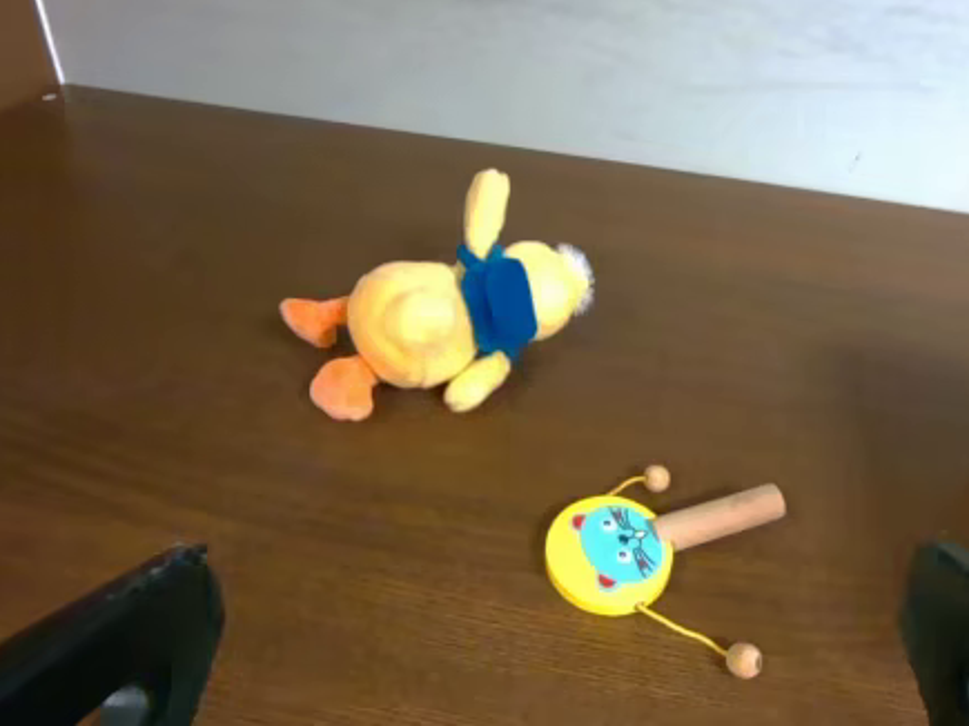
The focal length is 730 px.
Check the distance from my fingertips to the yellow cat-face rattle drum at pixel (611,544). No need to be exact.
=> 0.20 m
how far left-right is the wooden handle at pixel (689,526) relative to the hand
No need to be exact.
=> 0.05 m to the right
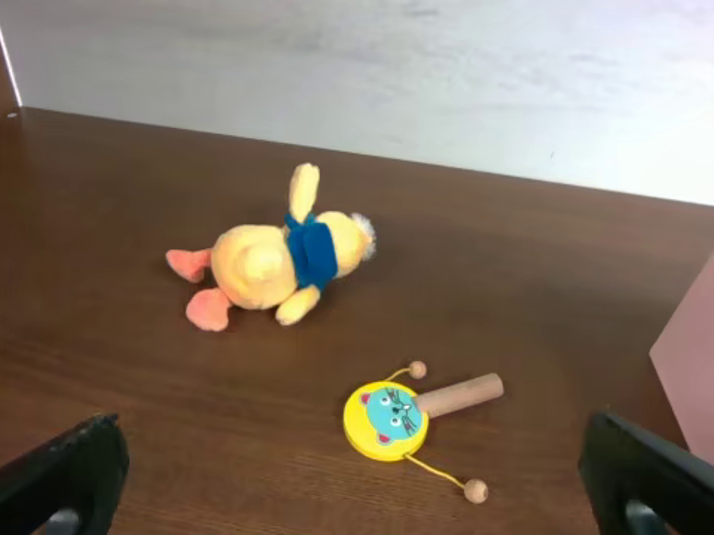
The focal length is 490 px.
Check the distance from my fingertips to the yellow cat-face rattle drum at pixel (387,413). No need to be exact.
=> 0.20 m
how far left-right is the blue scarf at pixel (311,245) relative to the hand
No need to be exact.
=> 0.03 m to the left
